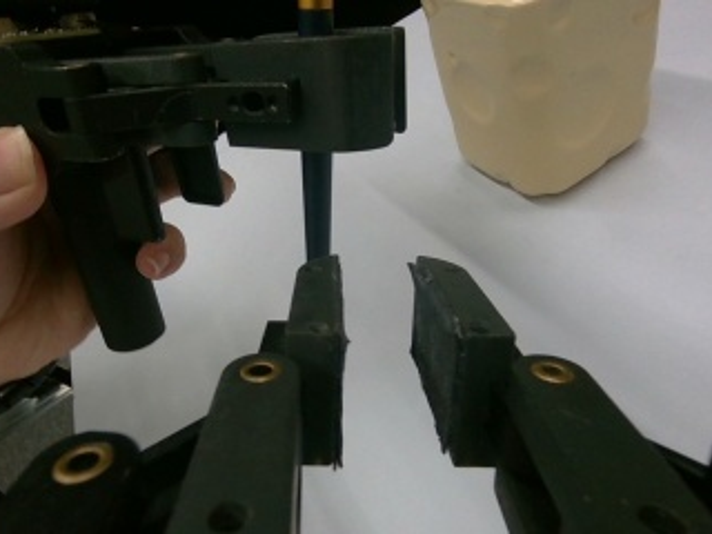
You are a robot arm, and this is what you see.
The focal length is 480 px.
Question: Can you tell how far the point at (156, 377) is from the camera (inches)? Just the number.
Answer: 10.8

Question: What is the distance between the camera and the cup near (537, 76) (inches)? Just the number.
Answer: 8.0

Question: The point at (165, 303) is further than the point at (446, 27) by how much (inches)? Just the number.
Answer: 3.6

